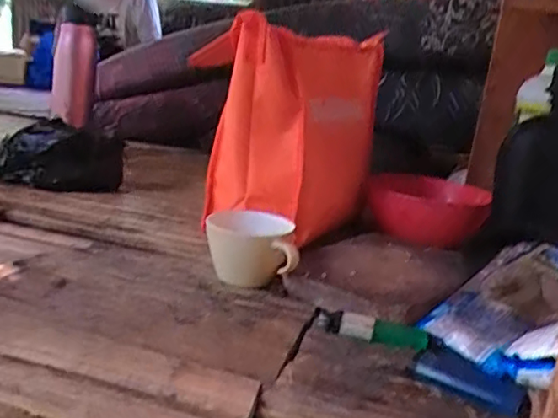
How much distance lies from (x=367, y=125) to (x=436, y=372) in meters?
0.401

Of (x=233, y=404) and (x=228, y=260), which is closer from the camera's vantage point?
(x=233, y=404)

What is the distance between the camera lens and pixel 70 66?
954 mm

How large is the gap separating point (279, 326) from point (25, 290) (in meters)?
0.192

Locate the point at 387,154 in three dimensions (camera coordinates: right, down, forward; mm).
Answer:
(187, -94, 995)

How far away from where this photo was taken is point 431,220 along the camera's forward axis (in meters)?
0.655

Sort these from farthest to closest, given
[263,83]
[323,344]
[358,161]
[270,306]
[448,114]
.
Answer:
[448,114] → [358,161] → [263,83] → [270,306] → [323,344]

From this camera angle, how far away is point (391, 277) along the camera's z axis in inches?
19.30

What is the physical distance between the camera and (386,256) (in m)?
0.532

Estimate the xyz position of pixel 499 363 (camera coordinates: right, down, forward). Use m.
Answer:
(0.145, 0.102, 0.377)

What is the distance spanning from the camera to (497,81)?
0.736 meters

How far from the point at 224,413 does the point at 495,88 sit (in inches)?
23.50

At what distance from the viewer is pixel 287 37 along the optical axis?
1.865 ft

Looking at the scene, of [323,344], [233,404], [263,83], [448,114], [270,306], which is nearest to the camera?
[233,404]

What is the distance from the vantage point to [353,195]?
0.682m

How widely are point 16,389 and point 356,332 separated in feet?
0.747

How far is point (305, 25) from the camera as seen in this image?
3.032 ft

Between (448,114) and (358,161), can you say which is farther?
(448,114)

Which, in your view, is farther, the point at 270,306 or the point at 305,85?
the point at 305,85

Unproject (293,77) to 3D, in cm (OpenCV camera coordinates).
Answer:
(1.4, -12.9, 56.4)

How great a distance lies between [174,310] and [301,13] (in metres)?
0.620

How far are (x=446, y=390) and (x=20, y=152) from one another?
606 mm

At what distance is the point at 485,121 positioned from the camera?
2.489 ft
